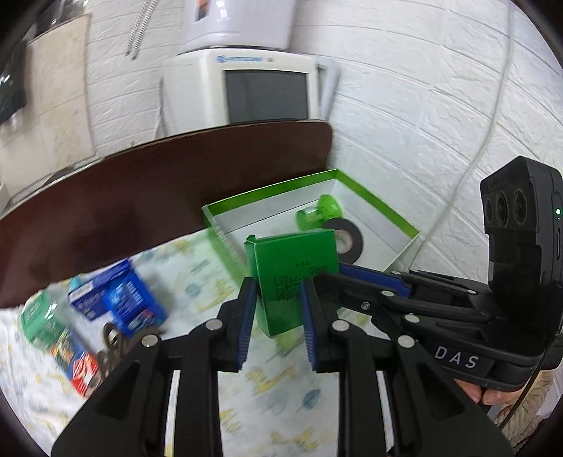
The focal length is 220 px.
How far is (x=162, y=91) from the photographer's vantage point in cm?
47.6

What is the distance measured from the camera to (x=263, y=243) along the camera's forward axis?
0.120 meters

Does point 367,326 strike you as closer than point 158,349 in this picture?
No

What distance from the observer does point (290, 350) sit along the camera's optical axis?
0.737ft

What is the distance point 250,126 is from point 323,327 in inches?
10.19

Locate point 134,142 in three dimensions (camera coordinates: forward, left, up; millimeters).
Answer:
(574, 513, 306)

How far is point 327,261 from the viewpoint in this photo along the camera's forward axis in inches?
5.41

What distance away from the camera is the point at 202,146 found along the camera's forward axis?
0.237 meters

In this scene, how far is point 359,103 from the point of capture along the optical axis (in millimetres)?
319

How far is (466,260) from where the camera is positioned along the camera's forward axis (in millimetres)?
251

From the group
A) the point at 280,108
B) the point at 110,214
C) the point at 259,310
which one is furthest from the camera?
the point at 280,108

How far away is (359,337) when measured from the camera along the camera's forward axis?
0.227 feet

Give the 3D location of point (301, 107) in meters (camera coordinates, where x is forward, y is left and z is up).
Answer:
(0.340, -0.035, 0.221)

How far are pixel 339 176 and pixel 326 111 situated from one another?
13.6cm

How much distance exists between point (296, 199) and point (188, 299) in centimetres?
25.5

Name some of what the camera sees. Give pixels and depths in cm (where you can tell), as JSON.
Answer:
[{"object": "dark brown board", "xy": [158, 182], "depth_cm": 22.9}, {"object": "small green box", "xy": [295, 277], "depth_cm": 12.8}, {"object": "white cable", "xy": [493, 123]}, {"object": "red box", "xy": [75, 361]}, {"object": "white appliance", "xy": [253, 88], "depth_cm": 27.2}, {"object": "green packet", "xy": [38, 320]}]

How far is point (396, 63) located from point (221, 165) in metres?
0.318

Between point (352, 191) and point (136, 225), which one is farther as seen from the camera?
point (352, 191)
